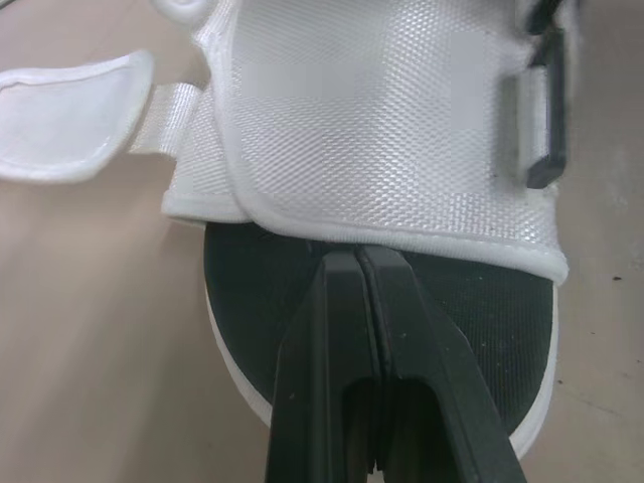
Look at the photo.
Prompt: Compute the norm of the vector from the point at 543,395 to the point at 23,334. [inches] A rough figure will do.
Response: Around 6 in, point to point.

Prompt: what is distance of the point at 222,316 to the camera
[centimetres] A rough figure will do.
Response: Somewhere near 11 cm.

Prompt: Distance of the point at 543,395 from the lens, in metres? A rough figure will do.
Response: Maybe 0.09 m.

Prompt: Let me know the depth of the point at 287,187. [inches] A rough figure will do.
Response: Close to 4 in.

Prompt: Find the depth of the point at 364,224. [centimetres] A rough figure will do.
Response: 9 cm or so.

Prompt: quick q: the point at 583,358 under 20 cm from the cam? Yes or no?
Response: yes

